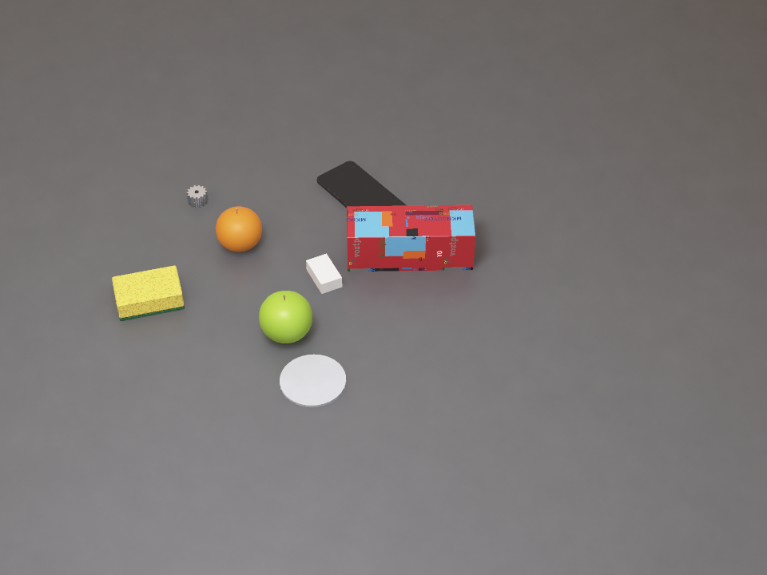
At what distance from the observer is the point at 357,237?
191.1 centimetres

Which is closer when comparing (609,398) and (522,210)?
(609,398)

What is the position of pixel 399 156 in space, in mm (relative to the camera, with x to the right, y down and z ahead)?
(27, -225, 2159)

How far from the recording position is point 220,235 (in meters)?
1.958

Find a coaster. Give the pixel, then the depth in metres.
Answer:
(312, 380), 1.805 metres

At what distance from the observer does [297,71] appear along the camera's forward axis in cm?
232.7

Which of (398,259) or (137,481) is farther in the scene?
(398,259)

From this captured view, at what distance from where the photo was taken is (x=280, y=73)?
2.323 metres

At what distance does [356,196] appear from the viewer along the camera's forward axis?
2073mm

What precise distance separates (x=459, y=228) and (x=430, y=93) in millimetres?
444

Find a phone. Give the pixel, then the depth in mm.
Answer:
(356,187), 2090 mm

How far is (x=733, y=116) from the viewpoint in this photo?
223.7 centimetres

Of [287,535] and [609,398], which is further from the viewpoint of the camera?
[609,398]

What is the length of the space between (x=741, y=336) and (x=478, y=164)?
539mm

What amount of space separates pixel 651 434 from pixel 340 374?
445 mm

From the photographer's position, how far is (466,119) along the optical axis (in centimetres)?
223.0

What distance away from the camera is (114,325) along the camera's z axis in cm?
188.3

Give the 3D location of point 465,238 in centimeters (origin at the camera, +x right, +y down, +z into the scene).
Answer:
(12.5, -7.5, 191.7)

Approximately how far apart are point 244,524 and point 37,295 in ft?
1.767
